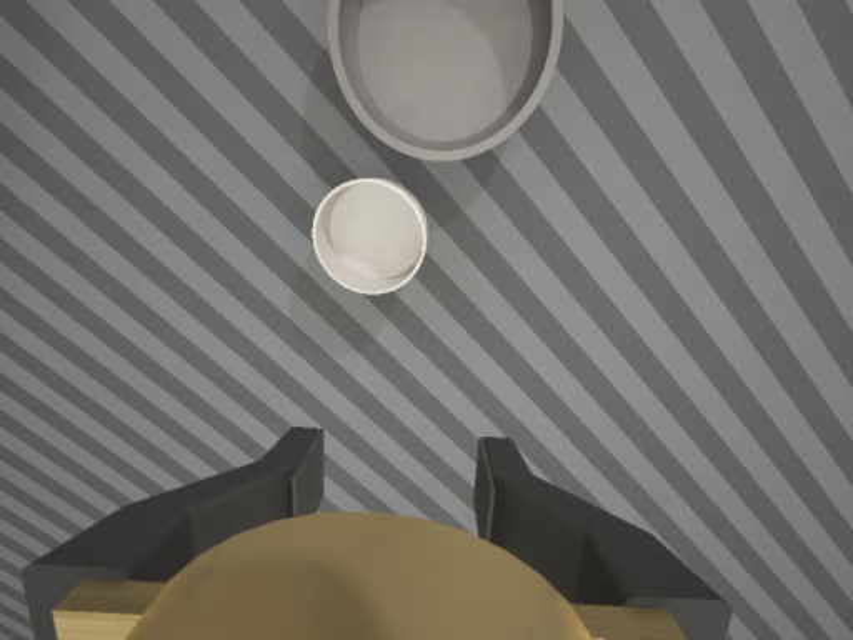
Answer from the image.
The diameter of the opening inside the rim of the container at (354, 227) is 1.9 inches.
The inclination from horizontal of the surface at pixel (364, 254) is 0°.
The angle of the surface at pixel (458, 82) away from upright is 90°.
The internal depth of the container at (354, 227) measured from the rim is 0.9 inches.
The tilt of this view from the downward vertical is 22°.
